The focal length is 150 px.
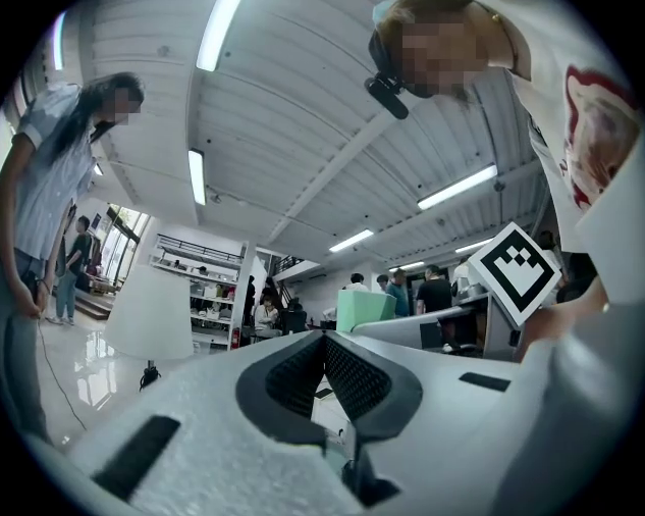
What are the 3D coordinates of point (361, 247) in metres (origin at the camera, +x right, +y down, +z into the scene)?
(1.026, -0.283, 3.992)

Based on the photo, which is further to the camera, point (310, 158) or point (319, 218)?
point (319, 218)

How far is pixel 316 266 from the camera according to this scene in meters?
5.138

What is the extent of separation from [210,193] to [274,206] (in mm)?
1287

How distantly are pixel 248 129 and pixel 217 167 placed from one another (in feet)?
2.994

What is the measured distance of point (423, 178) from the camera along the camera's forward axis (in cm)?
199.2

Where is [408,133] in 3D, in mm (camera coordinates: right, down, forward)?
(1030, -1502, 1397)

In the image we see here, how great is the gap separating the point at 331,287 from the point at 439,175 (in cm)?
451.0

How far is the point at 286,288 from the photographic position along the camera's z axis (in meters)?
6.486

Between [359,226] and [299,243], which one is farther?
[299,243]

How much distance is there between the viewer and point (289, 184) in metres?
2.359

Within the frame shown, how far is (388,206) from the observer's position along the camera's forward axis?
8.842 feet

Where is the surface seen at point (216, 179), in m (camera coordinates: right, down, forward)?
(-1.832, -1.345, 2.178)

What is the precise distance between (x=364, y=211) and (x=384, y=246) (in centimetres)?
169.7

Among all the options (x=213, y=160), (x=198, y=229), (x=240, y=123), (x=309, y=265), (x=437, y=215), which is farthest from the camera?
(x=309, y=265)

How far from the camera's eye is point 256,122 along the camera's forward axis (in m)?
1.383

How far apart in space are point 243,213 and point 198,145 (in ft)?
5.677

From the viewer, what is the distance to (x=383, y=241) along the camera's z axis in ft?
12.863

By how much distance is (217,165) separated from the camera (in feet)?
6.243

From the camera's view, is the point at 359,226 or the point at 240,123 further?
the point at 359,226

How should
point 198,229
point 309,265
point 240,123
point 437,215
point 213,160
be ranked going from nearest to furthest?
point 240,123 < point 213,160 < point 437,215 < point 198,229 < point 309,265

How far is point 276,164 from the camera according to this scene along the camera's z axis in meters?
1.990

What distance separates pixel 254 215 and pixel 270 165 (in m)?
1.495
